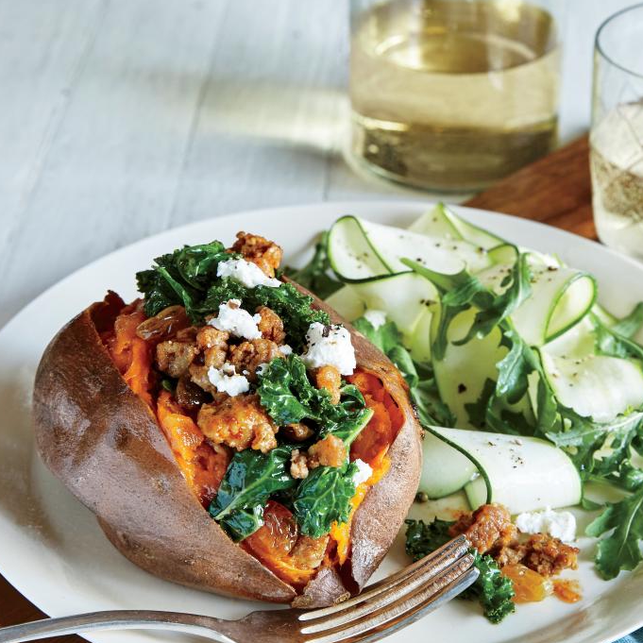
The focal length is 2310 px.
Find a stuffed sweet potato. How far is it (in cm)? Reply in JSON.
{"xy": [229, 429], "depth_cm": 67.0}
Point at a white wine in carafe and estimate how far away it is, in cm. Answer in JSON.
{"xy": [451, 88], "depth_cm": 91.5}
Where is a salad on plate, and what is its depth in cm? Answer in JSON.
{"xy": [520, 403], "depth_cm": 76.5}
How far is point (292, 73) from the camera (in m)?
1.057
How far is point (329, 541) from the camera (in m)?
0.688
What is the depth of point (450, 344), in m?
0.778
